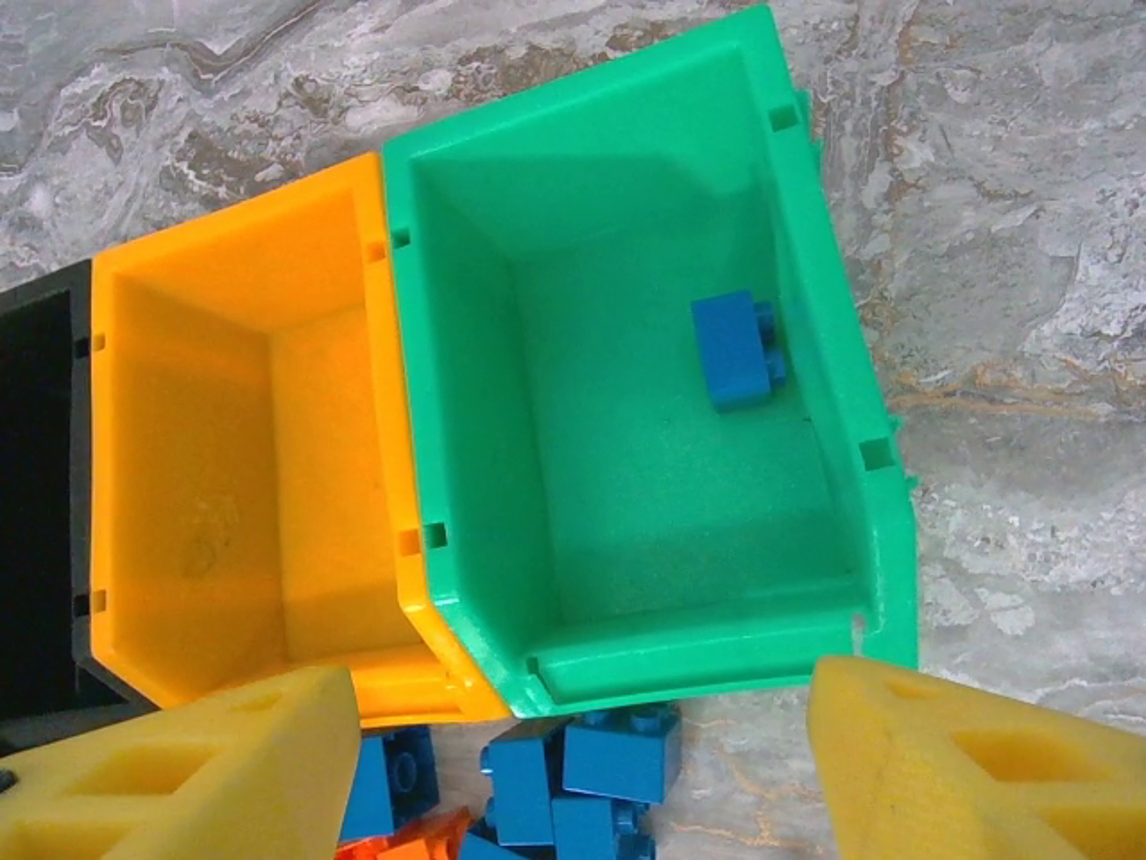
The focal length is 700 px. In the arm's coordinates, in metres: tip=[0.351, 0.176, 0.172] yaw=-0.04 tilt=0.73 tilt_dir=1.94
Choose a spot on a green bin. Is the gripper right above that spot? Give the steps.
Green bin: at (717, 645)
Spot straight below the gripper: (716, 634)
Error right in the image ≈ 0.000 m
Error up in the image ≈ -0.003 m
Image right, in the arm's axes = (cos(yaw), sin(yaw)) = (cos(-0.04), sin(-0.04)) = (0.999, -0.040)
Image up, in the arm's axes = (-sin(yaw), cos(yaw)) = (0.040, 0.999)
Move = error right * image right + error up * image up = 0.000 * (0.999, -0.040) + (-0.003) * (0.040, 0.999) = (0.000, -0.003) m
New position = tip + move = (0.351, 0.176) + (0.000, -0.003) = (0.351, 0.173) m
Length of the move = sqrt(0.000^2 + (-0.003)^2) = 0.003 m
Lined up (within 0.02 m)? 0.003 < 0.02, so yes
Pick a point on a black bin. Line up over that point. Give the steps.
Black bin: at (36, 538)
Spot straight below the gripper: (716, 634)
Error right in the image ≈ -0.309 m
Error up in the image ≈ 0.040 m
Image right, in the arm's axes = (cos(yaw), sin(yaw)) = (cos(-0.04), sin(-0.04)) = (0.999, -0.040)
Image up, in the arm's axes = (-sin(yaw), cos(yaw)) = (0.040, 0.999)
Move = error right * image right + error up * image up = -0.309 * (0.999, -0.040) + 0.040 * (0.040, 0.999) = (-0.307, 0.052) m
New position = tip + move = (0.351, 0.176) + (-0.307, 0.052) = (0.044, 0.228) m
Length of the move = sqrt((-0.307)^2 + 0.052^2) = 0.311 m
Lined up already (within 0.02 m)? 0.311 >= 0.02, so no
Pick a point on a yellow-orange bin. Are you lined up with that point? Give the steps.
Yellow-orange bin: at (323, 538)
Spot straight below the gripper: (716, 634)
Error right in the image ≈ -0.164 m
Error up in the image ≈ 0.035 m
Image right, in the arm's axes = (cos(yaw), sin(yaw)) = (cos(-0.04), sin(-0.04)) = (0.999, -0.040)
Image up, in the arm's axes = (-sin(yaw), cos(yaw)) = (0.040, 0.999)
Move = error right * image right + error up * image up = -0.164 * (0.999, -0.040) + 0.035 * (0.040, 0.999) = (-0.162, 0.042) m
New position = tip + move = (0.351, 0.176) + (-0.162, 0.042) = (0.189, 0.218) m
Length of the move = sqrt((-0.162)^2 + 0.042^2) = 0.167 m
Lined up (within 0.02 m)? 0.167 >= 0.02, so no
